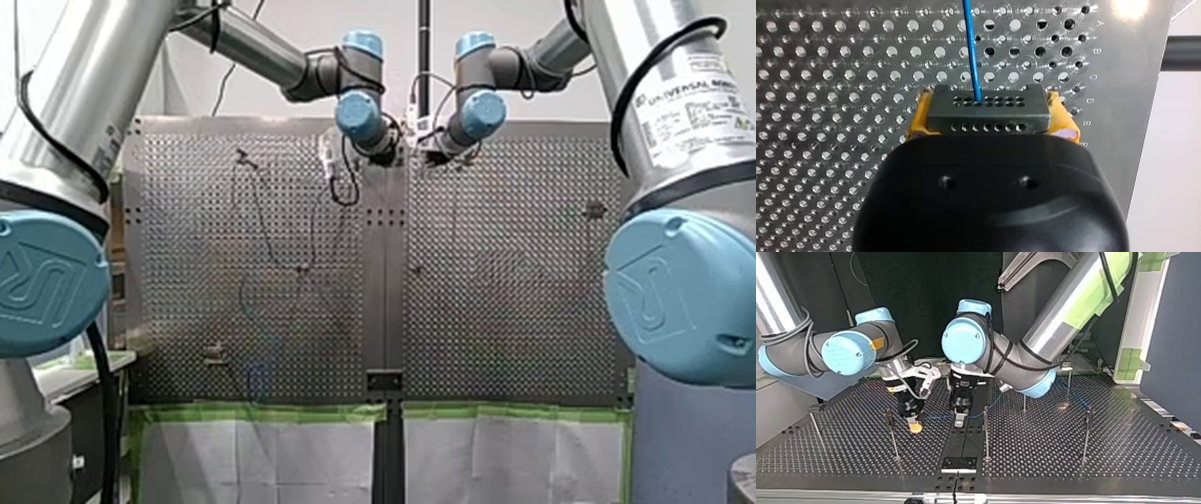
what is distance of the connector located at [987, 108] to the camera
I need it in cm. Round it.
11 cm
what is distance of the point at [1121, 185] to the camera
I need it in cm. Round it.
29 cm
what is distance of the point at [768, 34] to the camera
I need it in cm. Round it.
26 cm
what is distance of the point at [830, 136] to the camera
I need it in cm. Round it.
30 cm
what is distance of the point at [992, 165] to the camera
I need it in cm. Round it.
8 cm
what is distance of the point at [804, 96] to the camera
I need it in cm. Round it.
29 cm
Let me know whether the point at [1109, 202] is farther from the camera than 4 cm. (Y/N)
Y
